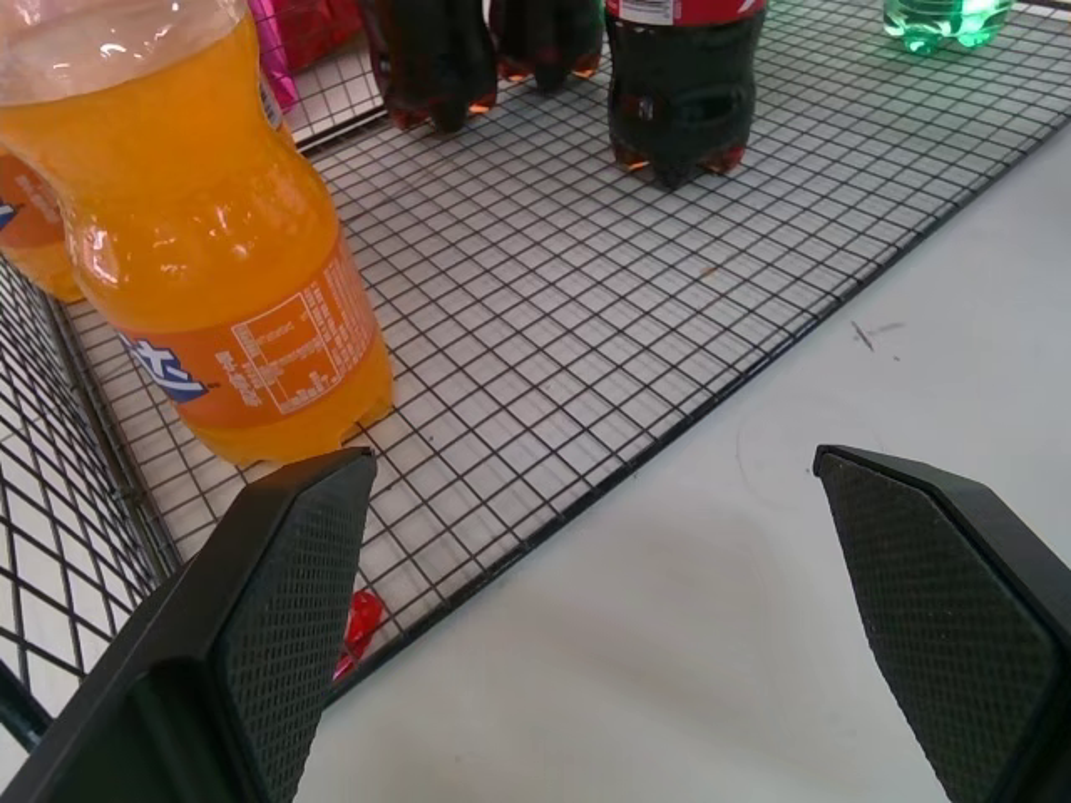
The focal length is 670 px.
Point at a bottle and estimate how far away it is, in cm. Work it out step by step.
Pixel: (206, 235)
Endpoints: (77, 277), (315, 173)
Size in the image = √((315 - 77)² + (277 - 173)²) = 260 px
True size ≈ 5.9 cm
Depth = focal length × true size / size in the image = 670 × 5.9 / 260 = 15.2 cm
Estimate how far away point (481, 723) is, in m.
0.149
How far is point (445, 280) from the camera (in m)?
0.259
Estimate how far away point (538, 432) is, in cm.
20.5
